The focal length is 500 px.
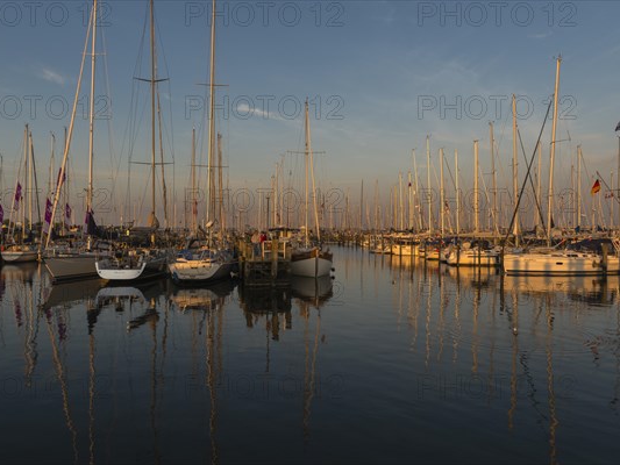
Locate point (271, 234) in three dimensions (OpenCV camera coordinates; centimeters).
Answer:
(-348, 17, 4540)

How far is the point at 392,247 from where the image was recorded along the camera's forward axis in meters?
79.8

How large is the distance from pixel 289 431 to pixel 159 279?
97.1 ft

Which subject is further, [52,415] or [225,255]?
[225,255]

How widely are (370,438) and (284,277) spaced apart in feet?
80.7

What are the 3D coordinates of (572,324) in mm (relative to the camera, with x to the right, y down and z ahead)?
(10474, 3691, 20284)

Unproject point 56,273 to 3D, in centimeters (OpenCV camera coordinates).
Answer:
(-1707, 279, 3347)

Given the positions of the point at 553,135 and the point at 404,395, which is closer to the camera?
the point at 404,395

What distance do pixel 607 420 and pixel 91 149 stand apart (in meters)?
34.6

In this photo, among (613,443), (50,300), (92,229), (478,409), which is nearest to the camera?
(613,443)

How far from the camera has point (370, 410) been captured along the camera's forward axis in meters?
10.6

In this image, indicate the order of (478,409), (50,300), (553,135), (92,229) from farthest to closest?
(553,135) → (92,229) → (50,300) → (478,409)

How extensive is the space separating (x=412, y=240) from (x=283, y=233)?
35909mm

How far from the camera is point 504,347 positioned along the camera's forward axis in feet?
53.6

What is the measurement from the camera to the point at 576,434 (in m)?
9.43

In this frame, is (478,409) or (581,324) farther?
(581,324)

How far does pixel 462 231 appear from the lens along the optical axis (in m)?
73.6

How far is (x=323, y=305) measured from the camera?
26006 millimetres

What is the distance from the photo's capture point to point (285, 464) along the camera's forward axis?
8180mm

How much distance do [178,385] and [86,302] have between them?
50.5 ft

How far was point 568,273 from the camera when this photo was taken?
41983 millimetres

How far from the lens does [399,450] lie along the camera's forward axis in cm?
870

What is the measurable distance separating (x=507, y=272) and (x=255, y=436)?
122 feet
